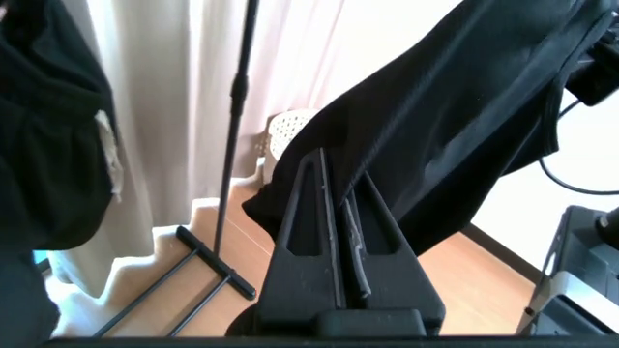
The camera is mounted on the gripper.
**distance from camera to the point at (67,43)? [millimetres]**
Somewhere near 329 millimetres.

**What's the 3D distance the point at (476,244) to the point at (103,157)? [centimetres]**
Around 169.7 centimetres, point to point.

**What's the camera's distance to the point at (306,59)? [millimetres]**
The depth is 1196 millimetres.

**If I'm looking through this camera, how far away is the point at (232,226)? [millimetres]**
Depth: 1287 millimetres.

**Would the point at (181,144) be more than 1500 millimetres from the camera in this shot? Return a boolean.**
false

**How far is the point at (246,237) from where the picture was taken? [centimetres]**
About 127.1 centimetres from the camera.

